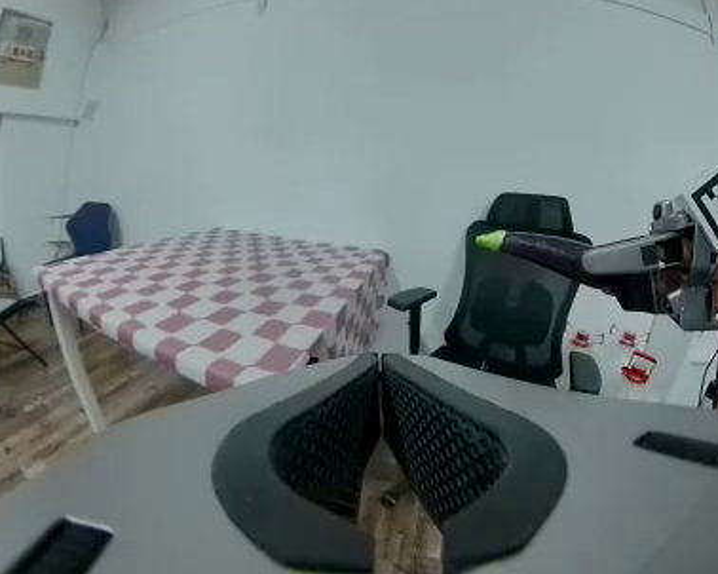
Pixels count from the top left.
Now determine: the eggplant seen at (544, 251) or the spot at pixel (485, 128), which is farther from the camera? the spot at pixel (485, 128)
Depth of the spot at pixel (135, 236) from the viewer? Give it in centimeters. Somewhere near 186.5 centimeters.
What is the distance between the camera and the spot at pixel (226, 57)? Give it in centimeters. I'd estimate 123.2 centimeters.
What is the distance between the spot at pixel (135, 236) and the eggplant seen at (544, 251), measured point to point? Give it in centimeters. roughly 248.0 centimeters
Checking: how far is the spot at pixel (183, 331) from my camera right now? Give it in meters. Depth: 0.595 meters.
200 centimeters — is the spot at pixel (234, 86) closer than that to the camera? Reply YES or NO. YES.
